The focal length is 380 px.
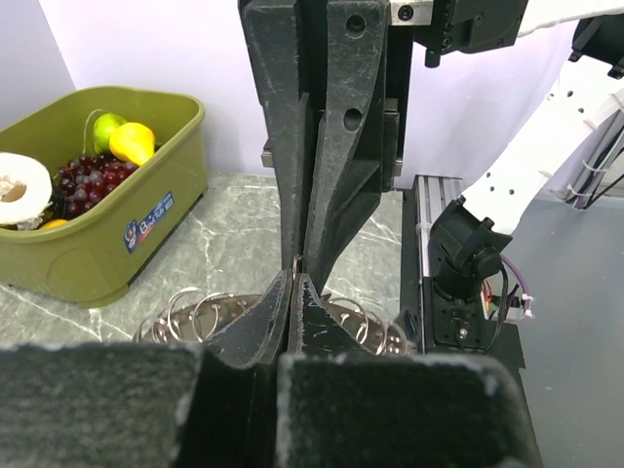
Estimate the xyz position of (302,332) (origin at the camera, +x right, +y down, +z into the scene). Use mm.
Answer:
(-2, 22, 87)

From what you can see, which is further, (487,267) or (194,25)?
(194,25)

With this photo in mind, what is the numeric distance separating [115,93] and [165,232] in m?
0.30

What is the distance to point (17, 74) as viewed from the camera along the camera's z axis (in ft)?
2.15

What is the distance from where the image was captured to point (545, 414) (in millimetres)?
434

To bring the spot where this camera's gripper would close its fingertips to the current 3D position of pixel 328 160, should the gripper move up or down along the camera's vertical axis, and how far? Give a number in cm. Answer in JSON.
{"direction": "up", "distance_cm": 4.8}

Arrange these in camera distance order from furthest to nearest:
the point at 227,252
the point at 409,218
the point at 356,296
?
1. the point at 409,218
2. the point at 227,252
3. the point at 356,296

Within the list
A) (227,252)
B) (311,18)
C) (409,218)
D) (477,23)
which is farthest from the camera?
(409,218)

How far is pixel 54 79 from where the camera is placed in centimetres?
72.5

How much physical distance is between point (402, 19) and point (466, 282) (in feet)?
1.39

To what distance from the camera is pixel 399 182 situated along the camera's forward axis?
79.9 centimetres

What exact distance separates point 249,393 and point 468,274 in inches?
19.29

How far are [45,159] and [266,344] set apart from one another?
742mm

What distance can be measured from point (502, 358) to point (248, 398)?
0.52 m

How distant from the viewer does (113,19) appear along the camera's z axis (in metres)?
0.67

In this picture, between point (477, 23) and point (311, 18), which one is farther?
point (477, 23)

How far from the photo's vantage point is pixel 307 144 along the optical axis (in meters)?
0.16

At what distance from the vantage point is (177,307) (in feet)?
1.81

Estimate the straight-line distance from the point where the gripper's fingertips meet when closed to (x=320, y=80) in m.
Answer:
0.09

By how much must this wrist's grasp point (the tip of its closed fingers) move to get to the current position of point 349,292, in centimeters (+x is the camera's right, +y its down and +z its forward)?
(6.4, 6.5, 41.9)

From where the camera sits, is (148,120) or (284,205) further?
(148,120)

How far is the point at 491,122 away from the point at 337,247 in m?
0.63

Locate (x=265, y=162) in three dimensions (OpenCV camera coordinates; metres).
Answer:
(-0.025, -0.041, 0.214)

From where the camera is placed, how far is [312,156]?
0.545 feet

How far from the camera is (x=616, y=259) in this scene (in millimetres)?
609

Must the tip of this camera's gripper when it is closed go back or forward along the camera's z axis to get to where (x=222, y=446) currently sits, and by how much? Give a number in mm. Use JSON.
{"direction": "back", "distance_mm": 101}

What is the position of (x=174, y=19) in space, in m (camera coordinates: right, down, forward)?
(-0.236, -0.374, 0.654)
